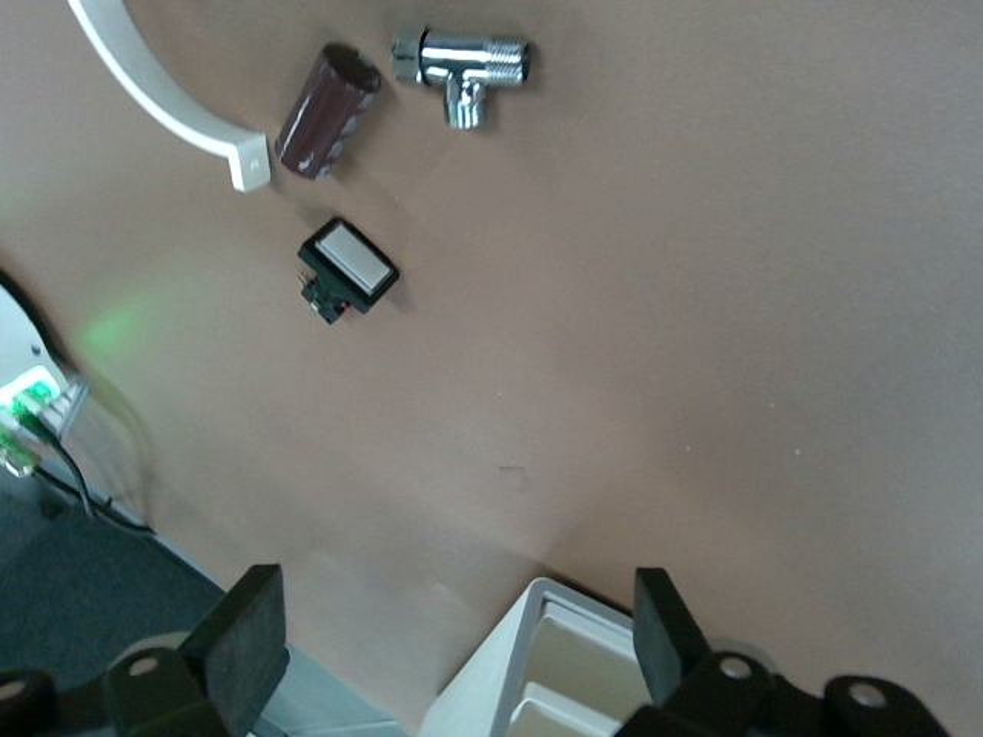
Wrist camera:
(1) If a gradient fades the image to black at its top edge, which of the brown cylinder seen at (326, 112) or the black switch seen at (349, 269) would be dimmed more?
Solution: The brown cylinder
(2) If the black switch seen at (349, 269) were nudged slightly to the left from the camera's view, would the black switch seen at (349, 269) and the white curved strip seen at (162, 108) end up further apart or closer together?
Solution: Closer together
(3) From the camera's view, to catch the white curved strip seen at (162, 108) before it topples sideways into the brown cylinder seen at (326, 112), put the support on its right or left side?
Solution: Right
